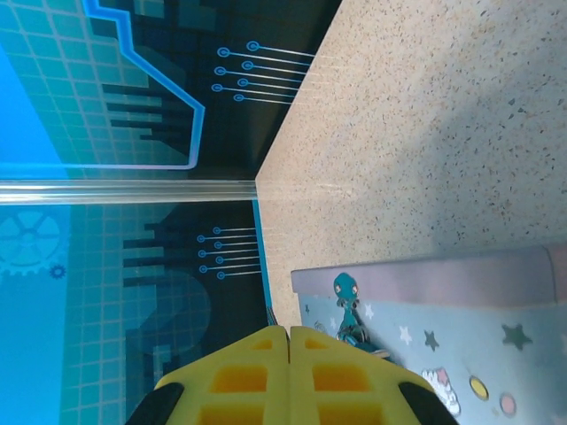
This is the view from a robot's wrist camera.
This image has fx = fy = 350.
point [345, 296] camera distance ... 167 millimetres
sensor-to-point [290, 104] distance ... 625 millimetres
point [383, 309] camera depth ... 141 millimetres
